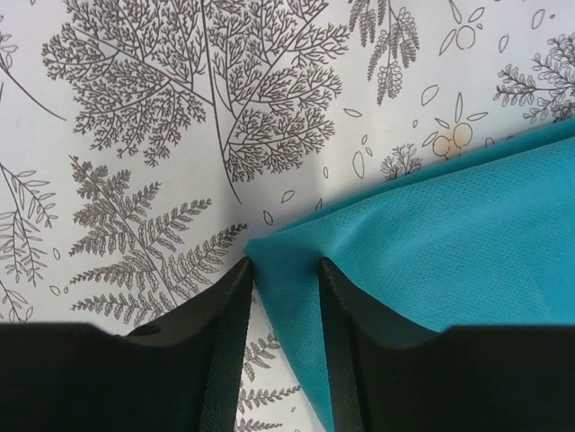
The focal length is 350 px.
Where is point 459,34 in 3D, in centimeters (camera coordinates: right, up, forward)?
(6.6, 7.1, 13.4)

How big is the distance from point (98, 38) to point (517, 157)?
162 mm

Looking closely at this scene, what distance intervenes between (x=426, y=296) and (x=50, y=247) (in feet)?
0.515

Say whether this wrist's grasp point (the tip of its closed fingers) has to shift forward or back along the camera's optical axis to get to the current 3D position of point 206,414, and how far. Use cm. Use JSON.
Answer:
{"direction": "back", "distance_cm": 7.6}

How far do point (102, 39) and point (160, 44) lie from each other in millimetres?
20

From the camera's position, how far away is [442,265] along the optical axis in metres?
0.146

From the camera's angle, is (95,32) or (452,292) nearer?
(95,32)

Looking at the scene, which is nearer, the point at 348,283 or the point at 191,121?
the point at 348,283

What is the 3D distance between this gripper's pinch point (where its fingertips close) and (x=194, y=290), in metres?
0.041

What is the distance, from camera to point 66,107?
0.418 ft

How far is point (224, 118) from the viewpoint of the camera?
0.134 metres

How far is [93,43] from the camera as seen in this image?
0.402ft

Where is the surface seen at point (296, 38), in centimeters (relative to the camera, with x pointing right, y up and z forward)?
(0.3, 6.6, 12.9)

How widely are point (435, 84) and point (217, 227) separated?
104 mm

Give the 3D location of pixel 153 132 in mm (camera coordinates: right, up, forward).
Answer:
(-51, 33, 133)

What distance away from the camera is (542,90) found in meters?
0.144

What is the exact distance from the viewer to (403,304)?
0.492 ft

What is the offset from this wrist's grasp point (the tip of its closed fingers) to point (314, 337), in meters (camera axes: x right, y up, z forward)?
(0.013, -0.031, 0.002)

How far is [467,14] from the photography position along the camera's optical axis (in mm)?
132

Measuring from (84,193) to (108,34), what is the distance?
0.194ft

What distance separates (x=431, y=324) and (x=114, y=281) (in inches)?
5.42

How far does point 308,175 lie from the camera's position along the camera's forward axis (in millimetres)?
144

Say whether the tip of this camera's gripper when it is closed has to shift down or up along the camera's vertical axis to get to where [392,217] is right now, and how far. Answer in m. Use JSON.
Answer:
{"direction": "up", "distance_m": 0.020}

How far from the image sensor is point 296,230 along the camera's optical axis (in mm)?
140
